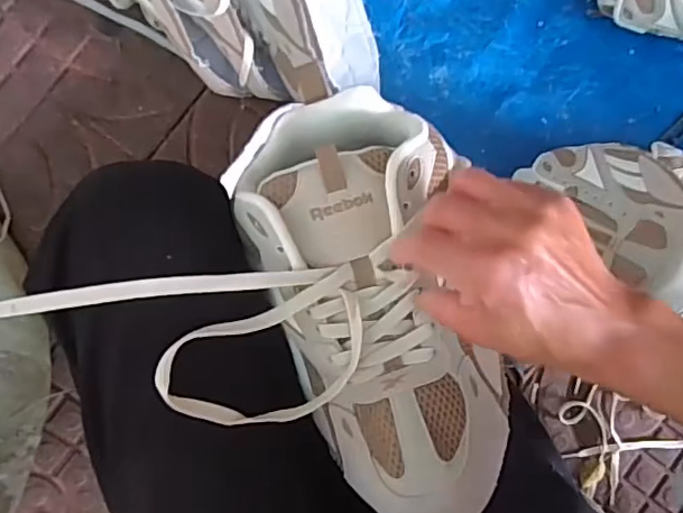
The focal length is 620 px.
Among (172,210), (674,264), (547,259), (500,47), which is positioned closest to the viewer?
(547,259)

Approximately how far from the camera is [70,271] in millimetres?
327

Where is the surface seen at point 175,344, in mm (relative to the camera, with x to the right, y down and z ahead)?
(-82, 45, 314)

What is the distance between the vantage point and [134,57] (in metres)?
0.73

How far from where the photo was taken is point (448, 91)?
2.438ft

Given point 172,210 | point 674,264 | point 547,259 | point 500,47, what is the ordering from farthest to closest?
point 500,47, point 674,264, point 172,210, point 547,259

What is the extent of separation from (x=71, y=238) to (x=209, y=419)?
0.12 m

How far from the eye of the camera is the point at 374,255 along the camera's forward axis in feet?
1.11

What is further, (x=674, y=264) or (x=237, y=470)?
(x=674, y=264)

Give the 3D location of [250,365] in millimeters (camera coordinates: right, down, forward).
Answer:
(-48, 60, 338)

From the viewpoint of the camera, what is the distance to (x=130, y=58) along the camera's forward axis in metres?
0.73

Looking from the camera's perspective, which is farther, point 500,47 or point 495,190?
point 500,47

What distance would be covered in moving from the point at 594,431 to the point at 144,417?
1.891 feet

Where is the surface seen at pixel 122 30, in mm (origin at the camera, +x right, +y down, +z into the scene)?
(-240, -247, 731)

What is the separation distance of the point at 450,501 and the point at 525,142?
0.53 m

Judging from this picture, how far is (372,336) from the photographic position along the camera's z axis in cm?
33.6

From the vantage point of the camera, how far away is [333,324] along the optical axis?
0.34 metres

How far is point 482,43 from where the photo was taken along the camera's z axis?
0.74 meters

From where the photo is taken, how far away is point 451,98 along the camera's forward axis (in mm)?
744

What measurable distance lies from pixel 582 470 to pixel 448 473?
0.48 m

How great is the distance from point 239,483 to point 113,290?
0.13 meters

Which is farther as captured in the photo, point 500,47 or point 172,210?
point 500,47

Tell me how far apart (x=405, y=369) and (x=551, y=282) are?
0.333ft
